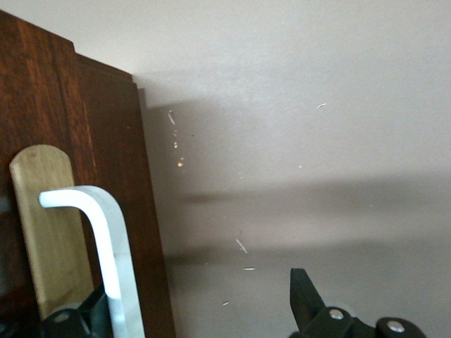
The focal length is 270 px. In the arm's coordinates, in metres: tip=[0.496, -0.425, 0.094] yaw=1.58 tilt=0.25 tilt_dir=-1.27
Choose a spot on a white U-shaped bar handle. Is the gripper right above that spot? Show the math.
White U-shaped bar handle: pixel (105, 247)
Going straight down, the gripper lands at: (242, 219)
Gap right in the picture ≈ -0.030 m
Gap up in the picture ≈ 0.037 m, after correcting for the viewing angle (in raw pixels, the point is below the landing spot)
Picture right, in the arm's axes = (cos(yaw), sin(yaw)) = (cos(1.58), sin(1.58)) = (-0.009, 1.000)
Picture up, in the arm's axes = (-sin(yaw), cos(yaw)) = (-1.000, -0.009)
Move = gap right * picture right + gap up * picture up = -0.030 * (-0.009, 1.000) + 0.037 * (-1.000, -0.009) = (-0.037, -0.030) m
Target = tip + move = (0.496, -0.425) + (-0.037, -0.030) = (0.459, -0.455) m
Length of the move = sqrt((-0.037)^2 + (-0.030)^2) = 0.048 m
Lined up (within 0.02 m)? 0.048 >= 0.02, so no
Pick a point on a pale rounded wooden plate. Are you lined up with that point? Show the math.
Pale rounded wooden plate: pixel (45, 224)
Going straight down, the gripper lands at: (242, 219)
Gap right in the picture ≈ -0.065 m
Gap up in the picture ≈ 0.045 m
Picture right, in the arm's axes = (cos(yaw), sin(yaw)) = (cos(1.58), sin(1.58)) = (-0.009, 1.000)
Picture up, in the arm's axes = (-sin(yaw), cos(yaw)) = (-1.000, -0.009)
Move = gap right * picture right + gap up * picture up = -0.065 * (-0.009, 1.000) + 0.045 * (-1.000, -0.009) = (-0.044, -0.065) m
Target = tip + move = (0.496, -0.425) + (-0.044, -0.065) = (0.452, -0.490) m
Length of the move = sqrt((-0.044)^2 + (-0.065)^2) = 0.078 m
Lined up (within 0.02 m)? 0.078 >= 0.02, so no
